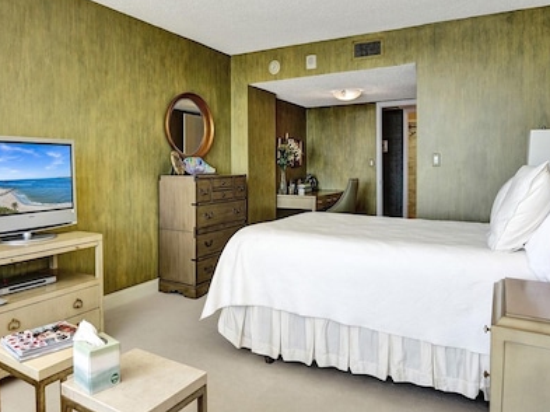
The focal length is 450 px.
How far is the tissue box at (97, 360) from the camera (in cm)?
138.1
